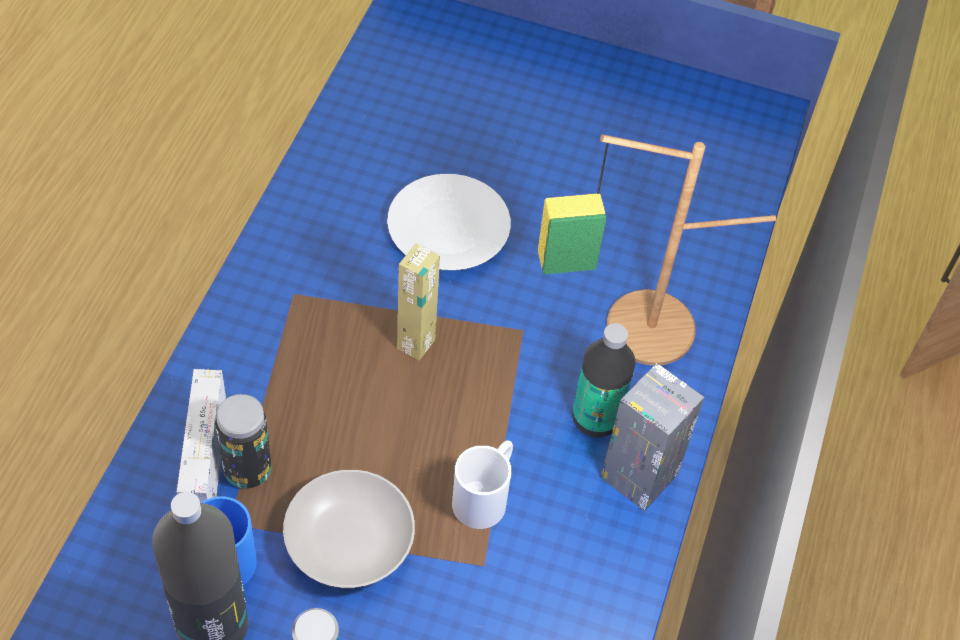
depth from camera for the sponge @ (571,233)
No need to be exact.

In this image, the depth of the sponge @ (571,233) is roughly 6 feet.

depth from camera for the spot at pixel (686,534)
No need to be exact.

In this image, the depth of the spot at pixel (686,534) is roughly 10 feet.

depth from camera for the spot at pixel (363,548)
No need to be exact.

In this image, the depth of the spot at pixel (363,548) is roughly 6 feet.

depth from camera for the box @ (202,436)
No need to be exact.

In this image, the depth of the box @ (202,436) is roughly 6 feet.

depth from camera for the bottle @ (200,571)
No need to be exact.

In this image, the depth of the bottle @ (200,571) is roughly 5 feet.

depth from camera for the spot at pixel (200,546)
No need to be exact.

In this image, the depth of the spot at pixel (200,546) is roughly 5 feet.

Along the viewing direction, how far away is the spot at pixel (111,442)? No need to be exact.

Looking through the camera, the spot at pixel (111,442) is about 10 feet away.

